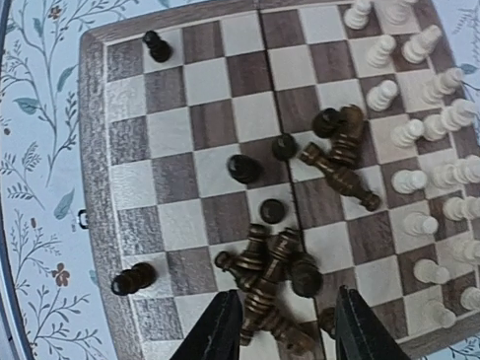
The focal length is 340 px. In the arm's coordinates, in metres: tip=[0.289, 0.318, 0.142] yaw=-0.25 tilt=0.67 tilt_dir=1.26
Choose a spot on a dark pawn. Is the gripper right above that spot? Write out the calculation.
Dark pawn: at (160, 50)
Spot straight below the gripper: (278, 259)
Gap right in the image ≈ -0.078 m
Gap up in the image ≈ 0.135 m
Image right, in the arm's axes = (cos(yaw), sin(yaw)) = (cos(-0.25), sin(-0.25)) = (0.969, -0.247)
Image up, in the arm's axes = (-sin(yaw), cos(yaw)) = (0.247, 0.969)
Move = gap right · image right + gap up · image up = -0.078 · (0.969, -0.247) + 0.135 · (0.247, 0.969) = (-0.042, 0.150) m
Target = tip + move = (0.289, 0.318) + (-0.042, 0.150) = (0.247, 0.468) m
Distance to move = √((-0.042)² + 0.150²) = 0.156 m
Lined up (within 0.02 m)? 0.156 ≥ 0.02, so no
